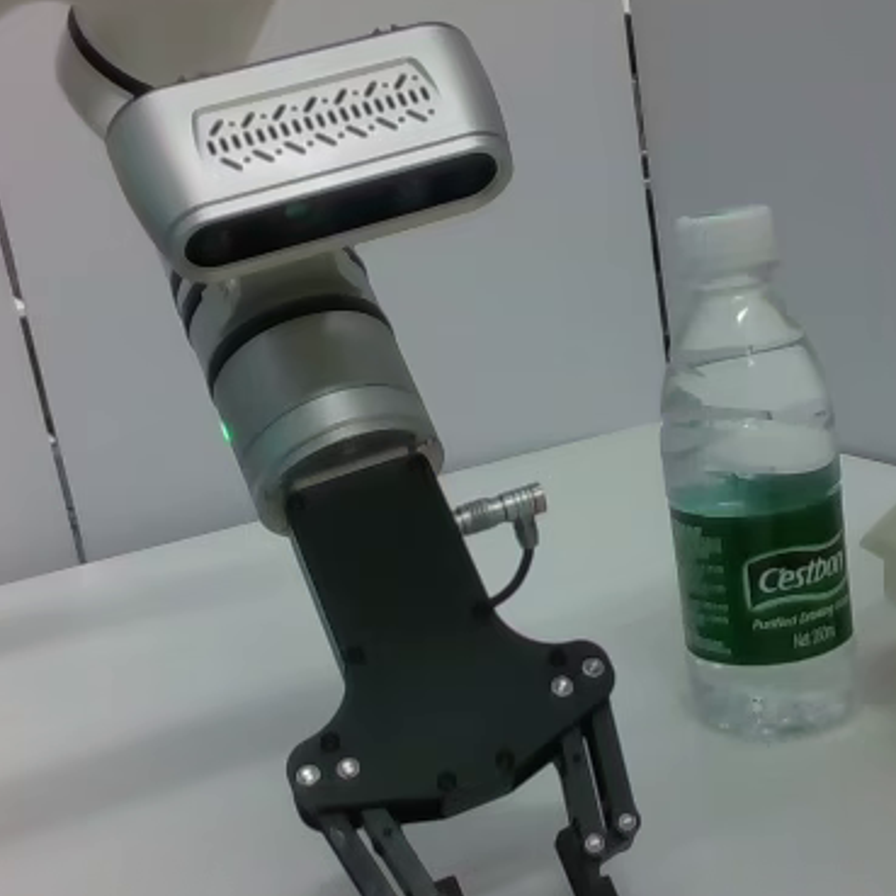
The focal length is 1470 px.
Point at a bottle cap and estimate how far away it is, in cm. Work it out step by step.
Position in the image: (734, 241)
Edges: (682, 252), (773, 234)
Apparent size = √((773 - 682)² + (252 - 234)²) = 93 px
True size ≈ 3.0 cm
Depth = focal length · true size / apparent size = 1470 · 3.0 / 93 = 47.4 cm
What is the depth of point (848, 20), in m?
0.777
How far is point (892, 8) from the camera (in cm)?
74.6
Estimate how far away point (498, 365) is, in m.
0.975
